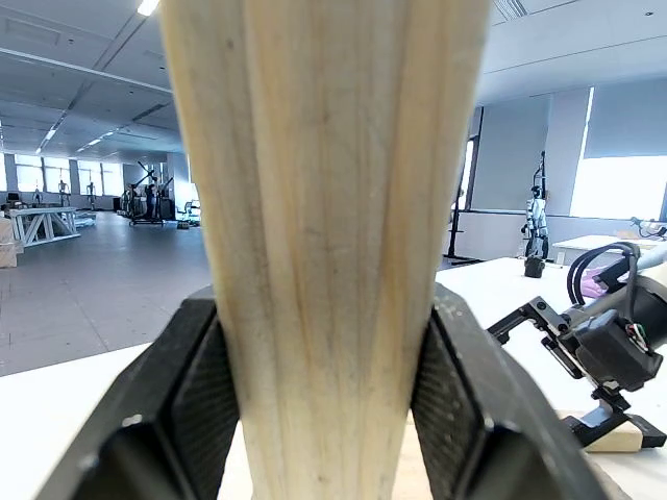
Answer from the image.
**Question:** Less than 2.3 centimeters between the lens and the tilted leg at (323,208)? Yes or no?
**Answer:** no

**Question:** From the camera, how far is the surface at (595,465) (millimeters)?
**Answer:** The depth is 259 millimeters.

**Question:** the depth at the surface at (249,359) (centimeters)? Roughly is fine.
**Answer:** Approximately 7 centimeters.

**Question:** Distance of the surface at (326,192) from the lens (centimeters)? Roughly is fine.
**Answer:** Roughly 6 centimeters from the viewpoint.

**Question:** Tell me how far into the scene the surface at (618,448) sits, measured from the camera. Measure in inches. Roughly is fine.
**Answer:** That's 11 inches.

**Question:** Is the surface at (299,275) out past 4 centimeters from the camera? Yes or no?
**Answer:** yes

